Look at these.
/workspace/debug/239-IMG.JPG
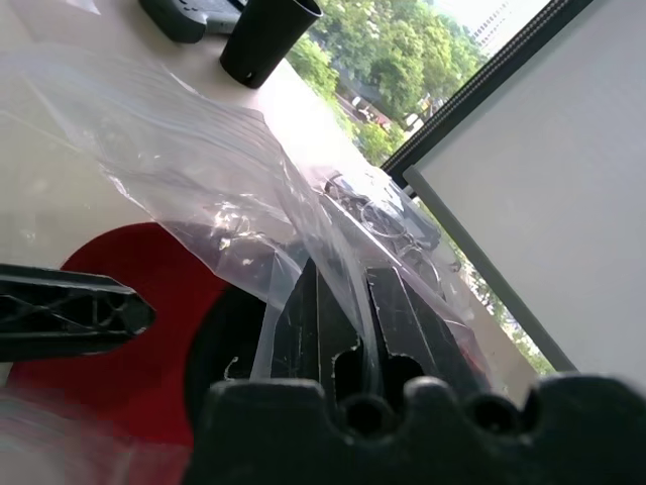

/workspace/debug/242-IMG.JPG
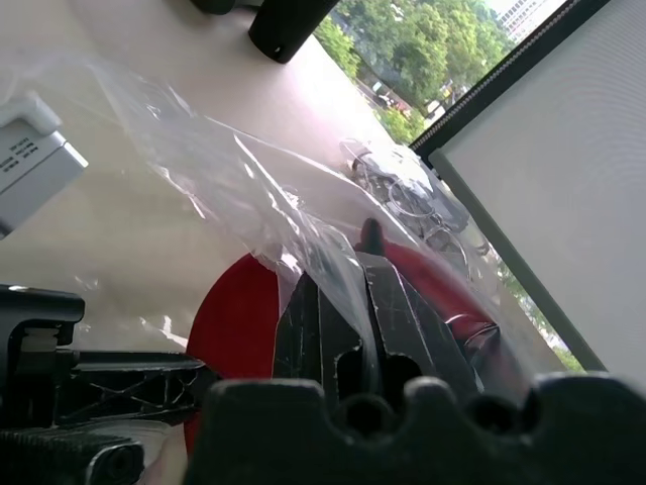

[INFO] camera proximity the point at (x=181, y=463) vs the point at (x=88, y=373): point at (x=88, y=373)
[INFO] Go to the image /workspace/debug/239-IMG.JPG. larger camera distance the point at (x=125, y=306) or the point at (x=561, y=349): point at (x=561, y=349)
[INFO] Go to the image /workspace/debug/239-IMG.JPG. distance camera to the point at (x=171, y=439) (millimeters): 145
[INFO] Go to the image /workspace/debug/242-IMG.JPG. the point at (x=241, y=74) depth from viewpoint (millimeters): 405
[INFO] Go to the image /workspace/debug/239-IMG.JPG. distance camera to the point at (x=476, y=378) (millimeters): 71
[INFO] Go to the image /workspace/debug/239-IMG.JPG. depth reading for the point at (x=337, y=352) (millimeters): 66
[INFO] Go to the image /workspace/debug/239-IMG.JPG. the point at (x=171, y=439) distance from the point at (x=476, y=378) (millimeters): 122
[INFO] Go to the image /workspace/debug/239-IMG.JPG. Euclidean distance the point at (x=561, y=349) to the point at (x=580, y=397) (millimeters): 703
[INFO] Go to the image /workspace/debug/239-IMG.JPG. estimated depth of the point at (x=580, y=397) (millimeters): 52
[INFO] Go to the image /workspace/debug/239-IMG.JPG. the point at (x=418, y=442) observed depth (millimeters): 52
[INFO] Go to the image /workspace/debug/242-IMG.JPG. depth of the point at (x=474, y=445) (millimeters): 49
